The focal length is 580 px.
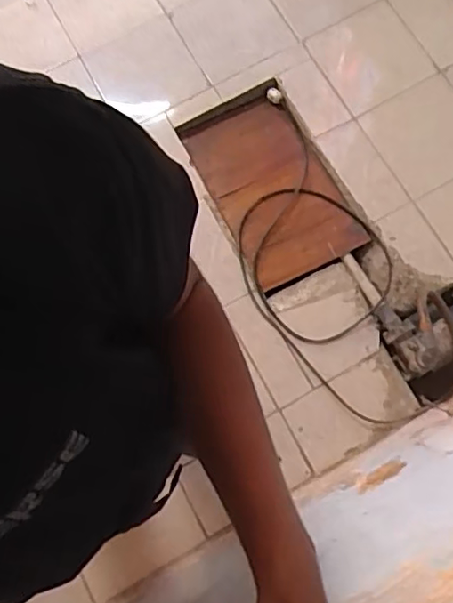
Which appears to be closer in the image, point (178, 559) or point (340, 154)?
point (178, 559)

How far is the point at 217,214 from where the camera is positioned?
157.1 cm

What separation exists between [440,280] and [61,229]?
106.3cm

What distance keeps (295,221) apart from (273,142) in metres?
0.244

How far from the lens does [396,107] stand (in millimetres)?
1573

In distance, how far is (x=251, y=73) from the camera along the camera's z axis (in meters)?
1.634

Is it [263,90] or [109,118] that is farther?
[263,90]

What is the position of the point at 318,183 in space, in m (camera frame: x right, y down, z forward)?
(0.257, -0.331, 1.599)

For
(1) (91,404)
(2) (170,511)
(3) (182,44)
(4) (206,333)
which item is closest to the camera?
(4) (206,333)

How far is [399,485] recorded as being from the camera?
3.189ft

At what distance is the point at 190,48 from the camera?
164.9 centimetres

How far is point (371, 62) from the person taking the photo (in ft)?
5.891

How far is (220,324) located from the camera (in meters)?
0.481

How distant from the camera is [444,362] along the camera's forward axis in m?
1.500

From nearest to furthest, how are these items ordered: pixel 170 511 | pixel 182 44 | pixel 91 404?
pixel 91 404, pixel 170 511, pixel 182 44

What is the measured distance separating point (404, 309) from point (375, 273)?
0.119 meters

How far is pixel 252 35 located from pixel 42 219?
0.828 meters

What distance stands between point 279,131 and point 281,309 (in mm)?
523

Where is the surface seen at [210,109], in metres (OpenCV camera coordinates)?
(-0.046, -0.553, 1.635)

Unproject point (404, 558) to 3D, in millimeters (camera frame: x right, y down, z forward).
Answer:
(198, 285, 662)

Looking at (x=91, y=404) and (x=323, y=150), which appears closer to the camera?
(x=91, y=404)

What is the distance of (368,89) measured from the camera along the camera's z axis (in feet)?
6.104

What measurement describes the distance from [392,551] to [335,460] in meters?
0.706
